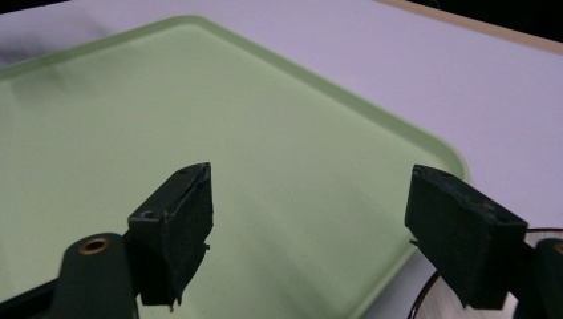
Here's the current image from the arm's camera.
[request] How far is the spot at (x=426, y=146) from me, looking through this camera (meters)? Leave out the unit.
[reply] 0.207
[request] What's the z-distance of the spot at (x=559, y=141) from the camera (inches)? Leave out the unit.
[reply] 8.5
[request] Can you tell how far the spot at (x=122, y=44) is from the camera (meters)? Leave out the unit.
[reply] 0.344
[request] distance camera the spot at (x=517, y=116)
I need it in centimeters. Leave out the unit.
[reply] 23.5
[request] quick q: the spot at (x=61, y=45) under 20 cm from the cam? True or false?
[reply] false
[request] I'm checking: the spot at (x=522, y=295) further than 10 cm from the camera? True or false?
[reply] false
